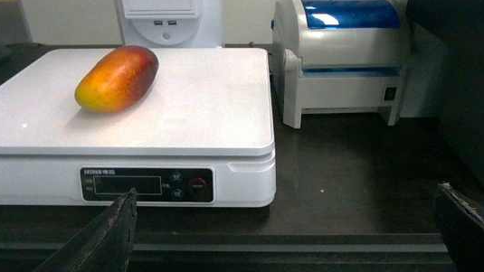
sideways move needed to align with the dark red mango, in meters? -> 0.148 m to the left.
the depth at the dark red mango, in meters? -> I'd say 0.382 m.
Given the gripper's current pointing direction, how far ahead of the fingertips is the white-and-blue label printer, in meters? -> Approximately 0.386 m.
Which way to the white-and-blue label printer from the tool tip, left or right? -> Right for the white-and-blue label printer.
